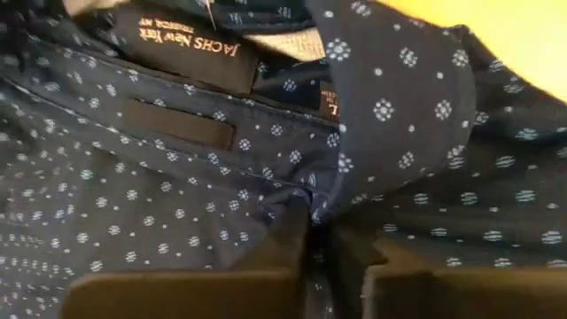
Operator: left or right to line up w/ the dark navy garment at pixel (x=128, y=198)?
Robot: left
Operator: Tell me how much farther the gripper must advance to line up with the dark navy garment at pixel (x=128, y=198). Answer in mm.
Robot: 30
